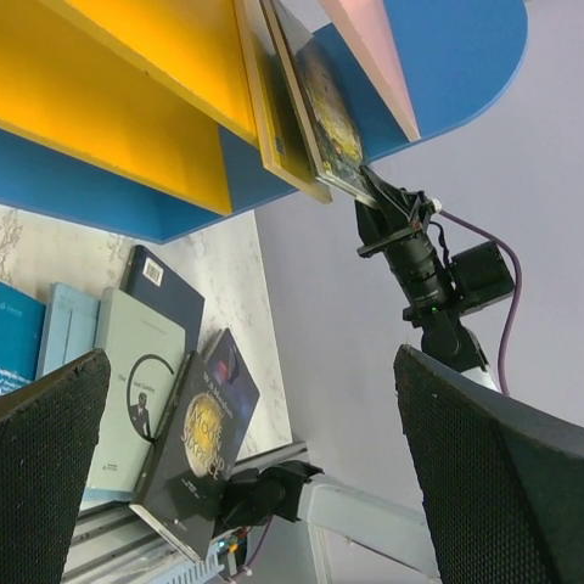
(1) find the forward offset of the teal book at pixel <72, 309> from the fingertips along the gripper's pointing direction
A rough figure will do. Write numbers in words.
Solution: twenty-three centimetres
(2) Please report the left/right offset of the teal book at pixel <72, 309> from the gripper. A rough figure will do. Write numbers in words.
Solution: nineteen centimetres to the left
